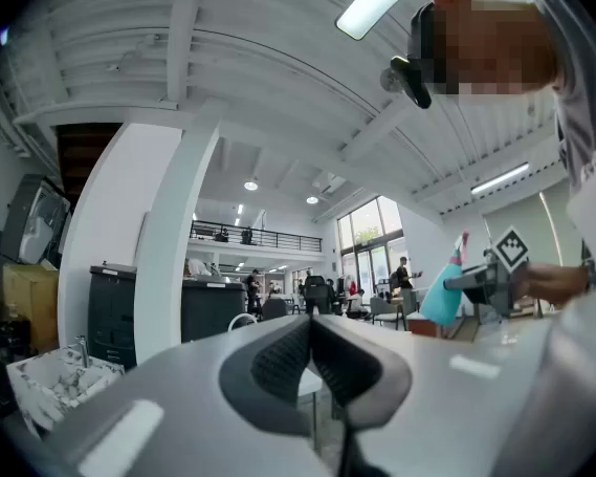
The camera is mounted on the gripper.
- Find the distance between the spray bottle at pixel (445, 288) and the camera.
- approx. 0.26 m
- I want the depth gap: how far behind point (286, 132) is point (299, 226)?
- approx. 6.58 m
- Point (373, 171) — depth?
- approx. 2.00 m
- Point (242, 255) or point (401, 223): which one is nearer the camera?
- point (401, 223)
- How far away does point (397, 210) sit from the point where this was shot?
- approx. 5.20 m
